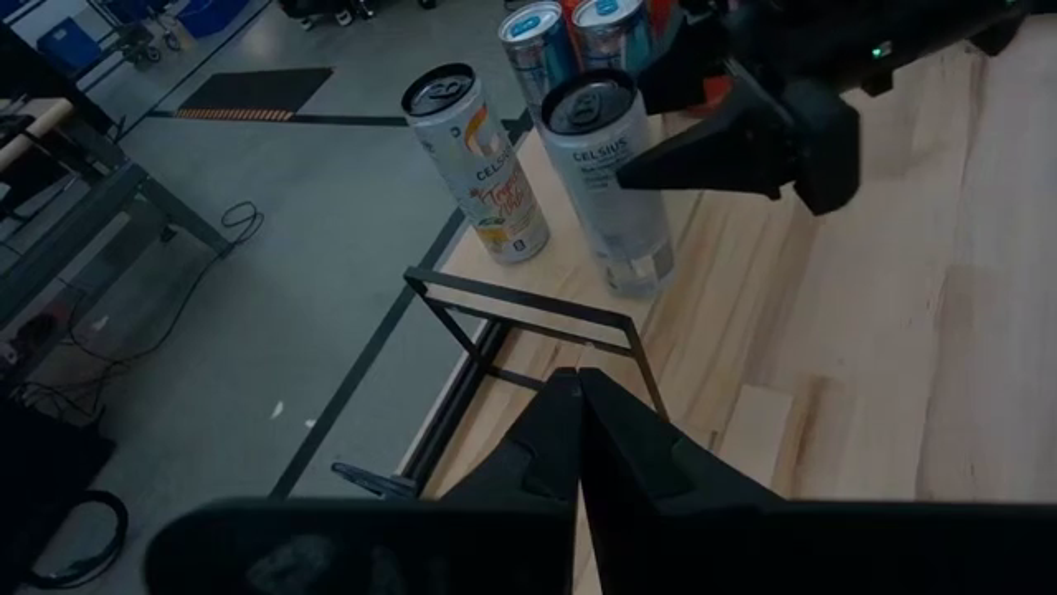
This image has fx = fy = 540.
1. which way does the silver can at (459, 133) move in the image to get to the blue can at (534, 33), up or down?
up
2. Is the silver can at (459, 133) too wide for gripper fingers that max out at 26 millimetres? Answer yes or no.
yes
